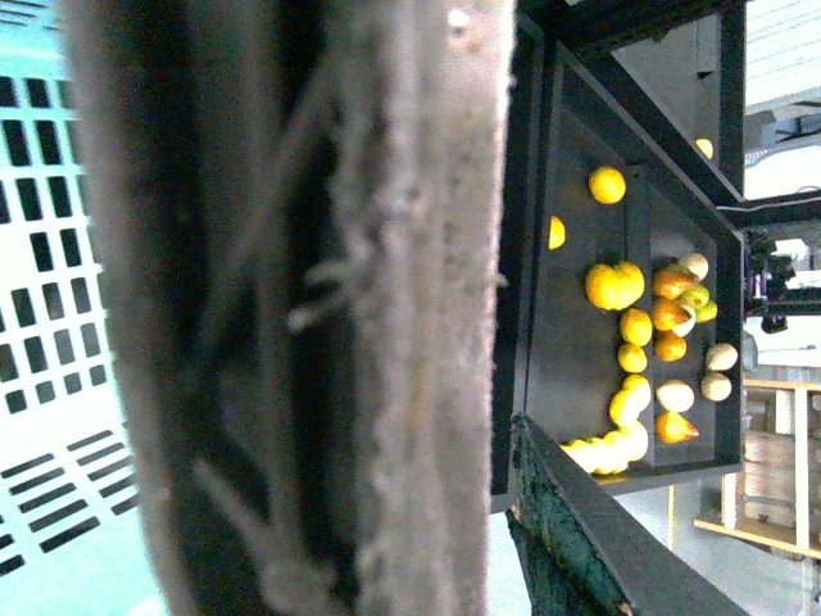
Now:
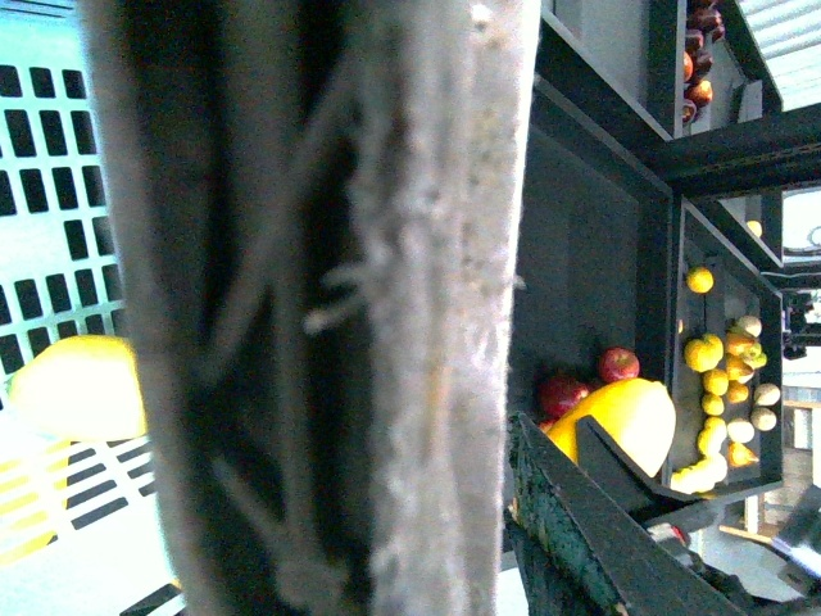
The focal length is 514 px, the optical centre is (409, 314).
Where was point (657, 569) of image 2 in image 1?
on the gripper
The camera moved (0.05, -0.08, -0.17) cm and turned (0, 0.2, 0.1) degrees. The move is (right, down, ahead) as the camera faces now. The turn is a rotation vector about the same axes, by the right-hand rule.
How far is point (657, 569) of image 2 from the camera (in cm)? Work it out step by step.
Same point in image 1: it moves with the camera, so can't triangulate
Estimated depth ≈ 6.4 cm
